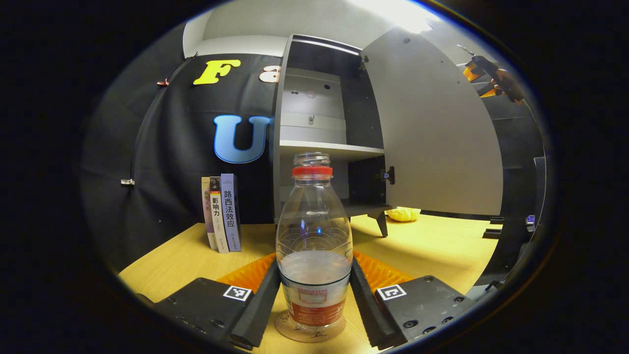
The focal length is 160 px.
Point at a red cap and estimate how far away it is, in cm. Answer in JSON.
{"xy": [302, 170], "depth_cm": 10.8}
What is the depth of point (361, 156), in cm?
53.3
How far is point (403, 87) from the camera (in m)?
0.354
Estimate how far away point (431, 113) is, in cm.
28.8
